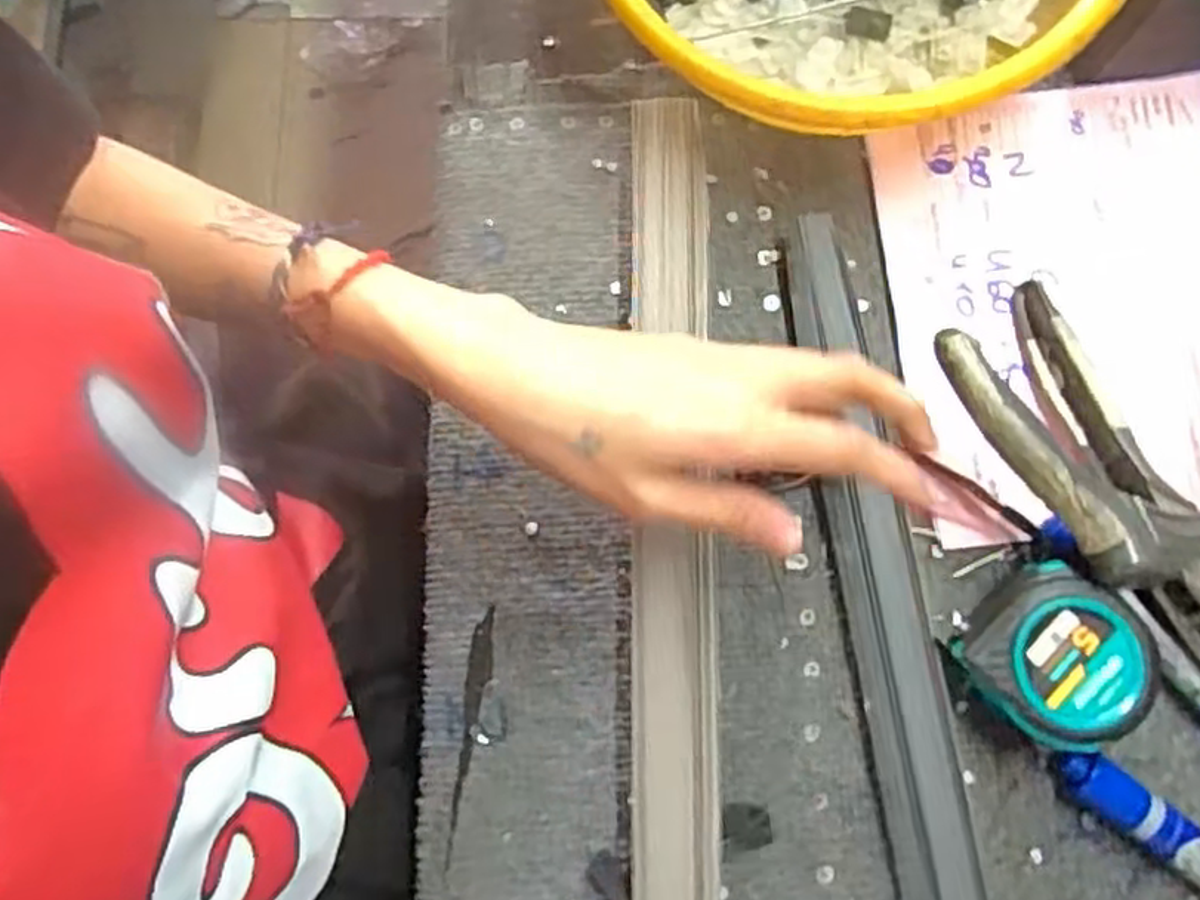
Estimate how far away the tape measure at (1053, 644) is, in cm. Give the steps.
Endpoints: (978, 600), (1140, 727)
Physical span ≈ 8.0 cm
Span in the image = √((1140 − 978)² + (727 − 600)²) = 206 px
Focal length ≈ 980 px
Depth = focal length × physical span / span in the image = 980 × 8.0 / 206 = 38.1 cm
